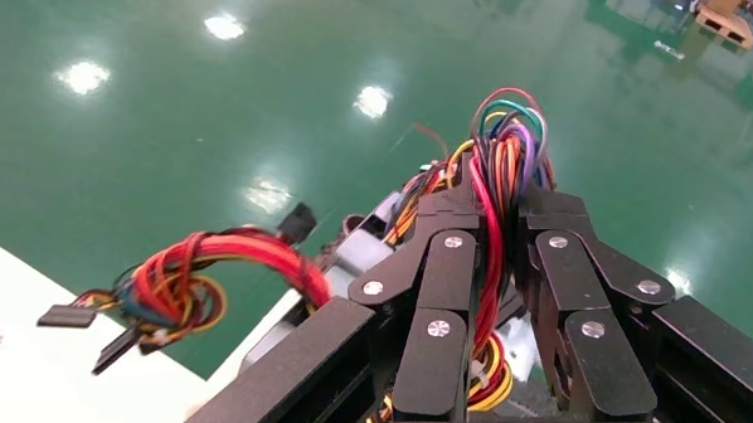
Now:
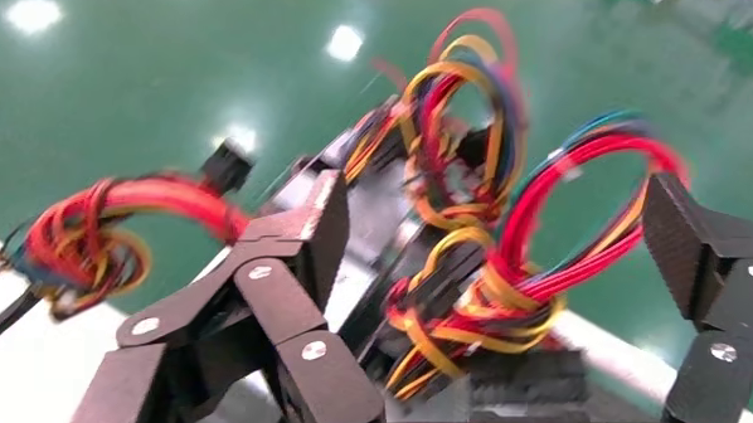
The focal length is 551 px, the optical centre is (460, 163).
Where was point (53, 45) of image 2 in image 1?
[106, 106]
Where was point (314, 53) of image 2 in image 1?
[343, 111]
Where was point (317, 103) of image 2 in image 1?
[348, 159]
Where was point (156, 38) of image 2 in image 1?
[198, 98]
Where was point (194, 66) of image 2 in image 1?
[232, 123]
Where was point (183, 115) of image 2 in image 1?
[220, 170]
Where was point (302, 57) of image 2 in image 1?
[333, 114]
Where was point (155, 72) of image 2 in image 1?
[196, 129]
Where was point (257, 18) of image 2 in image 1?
[292, 78]
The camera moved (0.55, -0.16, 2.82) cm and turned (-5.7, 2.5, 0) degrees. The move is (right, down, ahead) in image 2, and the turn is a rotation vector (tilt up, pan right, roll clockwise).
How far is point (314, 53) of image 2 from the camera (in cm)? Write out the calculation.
In image 1: (343, 111)
Lens distortion: small
Without the rotation = (343, 111) rotated by (5.7, -2.5, 0) degrees = (316, 54)
Parallax in x = 316 − 314 = 2 px, too small to triangulate
Depth ≈ 185.9 cm
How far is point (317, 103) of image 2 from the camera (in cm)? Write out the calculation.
In image 1: (348, 159)
Lens distortion: small
Without the rotation = (348, 159) rotated by (5.7, -2.5, 0) degrees = (322, 104)
Parallax in x = 322 − 317 = 5 px, too small to triangulate
Depth ≈ 169.8 cm
